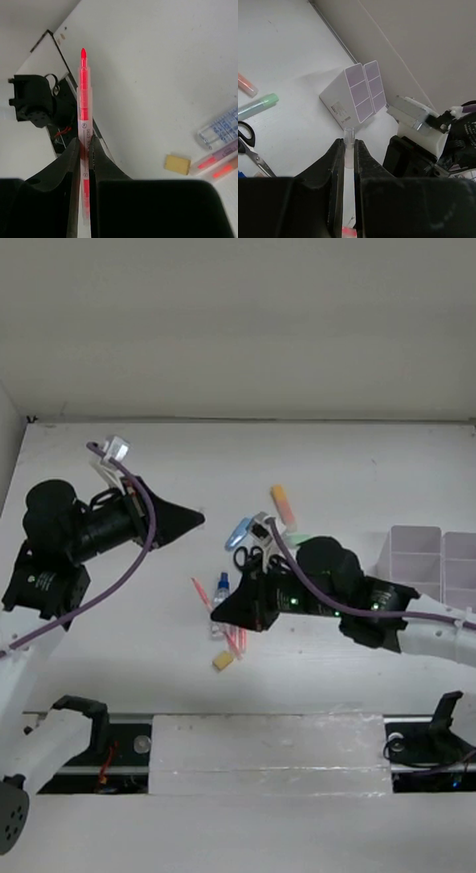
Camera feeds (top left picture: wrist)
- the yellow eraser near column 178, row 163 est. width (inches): 0.9
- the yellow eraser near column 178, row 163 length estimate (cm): 3.6
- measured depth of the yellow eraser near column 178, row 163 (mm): 298
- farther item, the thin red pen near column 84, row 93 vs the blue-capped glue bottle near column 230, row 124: blue-capped glue bottle
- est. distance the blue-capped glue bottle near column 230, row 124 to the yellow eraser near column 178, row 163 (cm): 8.8
